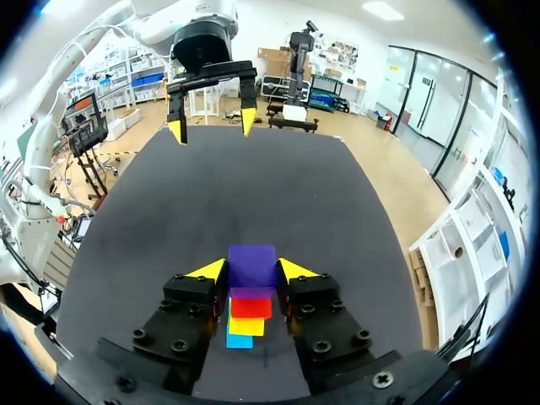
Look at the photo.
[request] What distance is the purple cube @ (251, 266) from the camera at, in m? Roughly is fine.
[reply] 0.1 m
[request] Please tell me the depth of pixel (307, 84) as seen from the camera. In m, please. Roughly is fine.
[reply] 3.1 m
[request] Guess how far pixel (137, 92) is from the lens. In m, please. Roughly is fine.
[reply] 3.2 m
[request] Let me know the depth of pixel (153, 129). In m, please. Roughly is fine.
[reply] 2.2 m
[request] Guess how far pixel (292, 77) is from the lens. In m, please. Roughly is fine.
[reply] 2.0 m
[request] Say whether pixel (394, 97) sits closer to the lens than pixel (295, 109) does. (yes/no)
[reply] no
